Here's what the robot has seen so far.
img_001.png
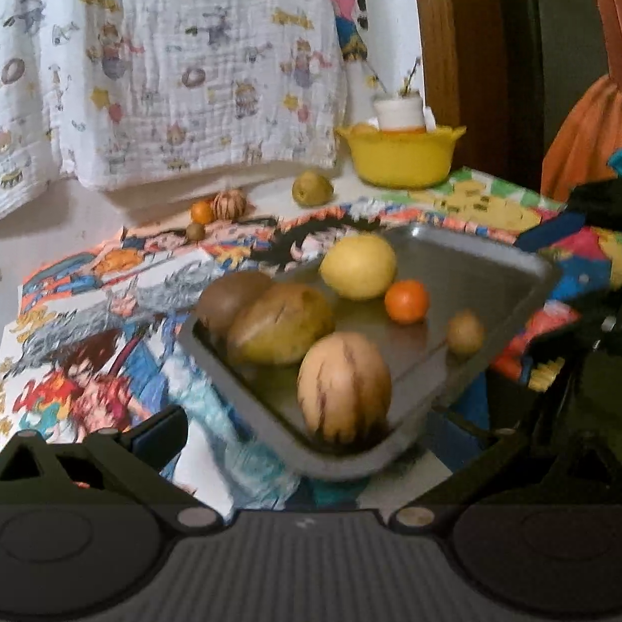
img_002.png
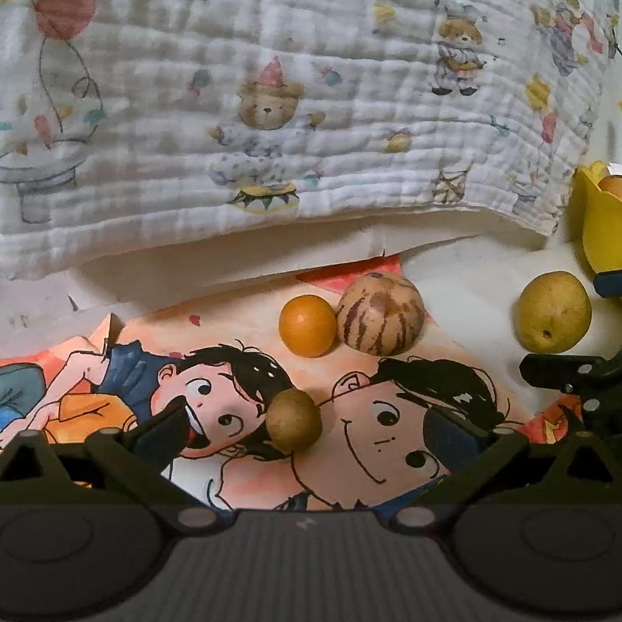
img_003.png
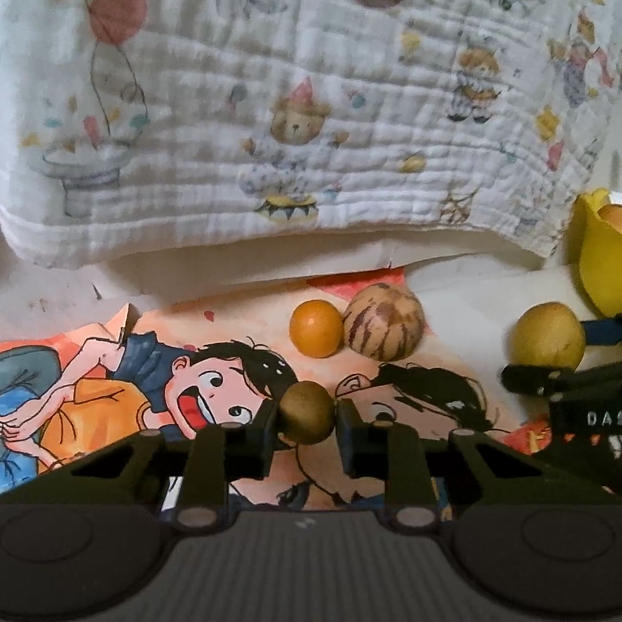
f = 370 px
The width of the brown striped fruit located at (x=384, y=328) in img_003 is 5 cm.
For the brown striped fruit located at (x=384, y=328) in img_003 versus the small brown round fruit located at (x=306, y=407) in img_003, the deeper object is the brown striped fruit.
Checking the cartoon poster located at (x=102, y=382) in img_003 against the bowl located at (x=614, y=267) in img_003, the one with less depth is the cartoon poster.
